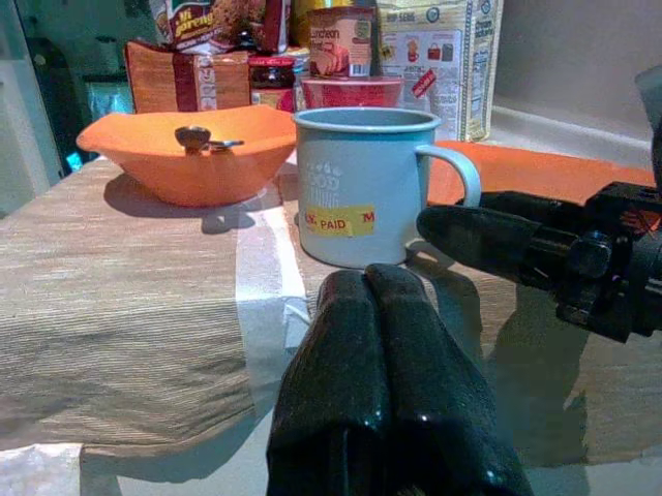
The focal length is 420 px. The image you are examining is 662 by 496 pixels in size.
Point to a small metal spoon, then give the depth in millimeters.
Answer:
(202, 137), 268 millimeters

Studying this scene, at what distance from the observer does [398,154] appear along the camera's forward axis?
0.21 metres

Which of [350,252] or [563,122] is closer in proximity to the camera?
[350,252]

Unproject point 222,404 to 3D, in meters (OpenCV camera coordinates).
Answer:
(-0.063, 0.089, 0.237)

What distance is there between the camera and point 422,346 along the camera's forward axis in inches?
2.56

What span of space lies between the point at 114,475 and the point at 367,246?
217 mm

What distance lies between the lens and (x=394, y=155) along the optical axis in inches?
8.31

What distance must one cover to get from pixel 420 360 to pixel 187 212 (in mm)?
275

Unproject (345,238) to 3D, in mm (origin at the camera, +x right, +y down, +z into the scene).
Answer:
(6, -5, 234)

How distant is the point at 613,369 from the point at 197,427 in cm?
27.3

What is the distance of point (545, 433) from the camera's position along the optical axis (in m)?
0.31

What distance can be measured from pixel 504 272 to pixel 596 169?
250 mm

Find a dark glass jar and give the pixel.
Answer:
[273, 83]

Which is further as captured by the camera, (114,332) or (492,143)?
(492,143)

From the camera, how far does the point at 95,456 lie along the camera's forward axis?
0.23m

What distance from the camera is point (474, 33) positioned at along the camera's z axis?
0.47 meters

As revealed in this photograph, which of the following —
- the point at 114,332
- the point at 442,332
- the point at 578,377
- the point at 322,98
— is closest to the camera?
the point at 442,332

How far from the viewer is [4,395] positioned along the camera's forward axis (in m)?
0.20

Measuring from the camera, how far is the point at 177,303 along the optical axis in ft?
0.68
